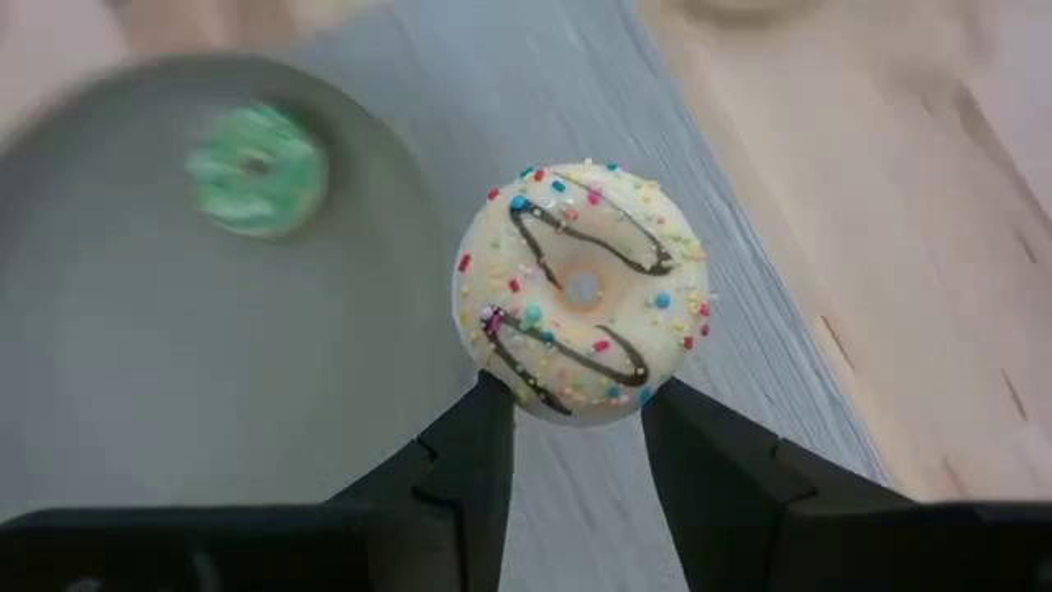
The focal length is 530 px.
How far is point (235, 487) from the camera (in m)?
0.193
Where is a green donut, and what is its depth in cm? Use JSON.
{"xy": [257, 166], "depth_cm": 19.5}
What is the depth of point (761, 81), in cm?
21.2
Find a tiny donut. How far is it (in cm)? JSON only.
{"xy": [582, 272], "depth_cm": 9.8}
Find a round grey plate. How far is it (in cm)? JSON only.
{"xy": [227, 364], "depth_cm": 20.1}
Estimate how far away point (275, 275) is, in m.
0.204
